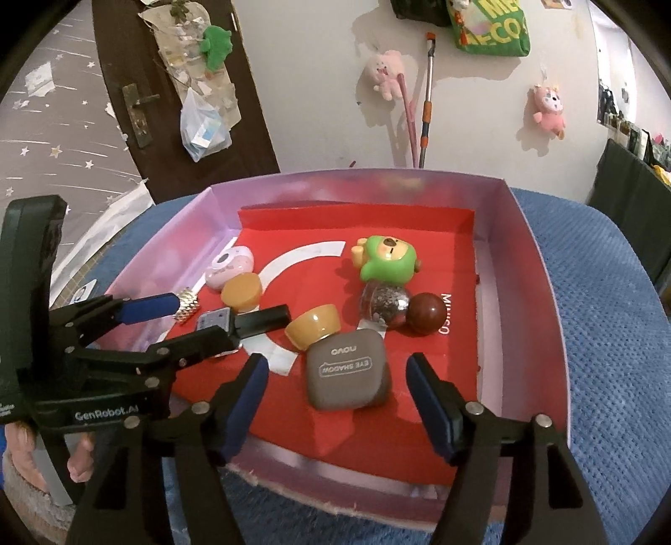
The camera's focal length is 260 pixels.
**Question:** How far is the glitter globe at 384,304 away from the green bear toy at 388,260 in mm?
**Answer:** The Euclidean distance from the glitter globe at 384,304 to the green bear toy at 388,260 measures 32mm.

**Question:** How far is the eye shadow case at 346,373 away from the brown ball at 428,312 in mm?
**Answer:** The Euclidean distance from the eye shadow case at 346,373 to the brown ball at 428,312 measures 62mm.

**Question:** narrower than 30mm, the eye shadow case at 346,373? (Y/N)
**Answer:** N

